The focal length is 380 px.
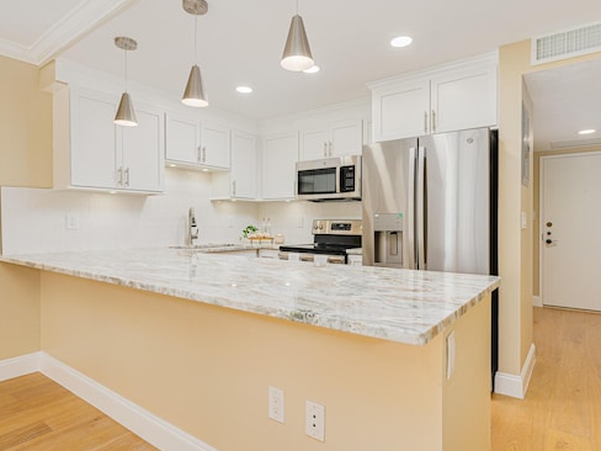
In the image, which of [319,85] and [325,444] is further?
[319,85]

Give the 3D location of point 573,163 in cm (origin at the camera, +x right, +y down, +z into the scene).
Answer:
(359, -81, 500)

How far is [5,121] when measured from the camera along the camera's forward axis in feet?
9.42

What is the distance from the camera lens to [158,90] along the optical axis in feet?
11.6

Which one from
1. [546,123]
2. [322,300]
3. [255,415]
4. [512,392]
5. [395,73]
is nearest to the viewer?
[322,300]

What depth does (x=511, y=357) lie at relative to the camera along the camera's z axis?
2589 mm

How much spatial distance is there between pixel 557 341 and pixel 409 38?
3192 millimetres

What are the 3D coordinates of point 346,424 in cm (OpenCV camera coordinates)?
(15, 66, 124)

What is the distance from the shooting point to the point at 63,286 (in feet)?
9.03

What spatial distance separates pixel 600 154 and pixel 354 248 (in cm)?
353

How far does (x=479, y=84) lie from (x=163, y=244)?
3.16m

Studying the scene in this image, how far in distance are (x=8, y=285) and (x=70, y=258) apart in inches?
29.9

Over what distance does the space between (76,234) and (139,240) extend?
58 cm

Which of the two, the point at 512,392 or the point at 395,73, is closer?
the point at 512,392

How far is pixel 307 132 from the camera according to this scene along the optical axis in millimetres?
4209

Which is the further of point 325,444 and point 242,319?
point 242,319

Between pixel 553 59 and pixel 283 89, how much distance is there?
207 centimetres

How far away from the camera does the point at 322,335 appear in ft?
4.28

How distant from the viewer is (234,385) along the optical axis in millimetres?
1573

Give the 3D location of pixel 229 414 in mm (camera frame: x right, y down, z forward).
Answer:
(-296, 792, 1592)

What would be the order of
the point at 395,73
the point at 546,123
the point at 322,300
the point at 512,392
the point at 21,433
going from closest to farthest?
the point at 322,300
the point at 21,433
the point at 512,392
the point at 395,73
the point at 546,123

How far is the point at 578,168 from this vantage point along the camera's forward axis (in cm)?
496

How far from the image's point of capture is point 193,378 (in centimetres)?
174
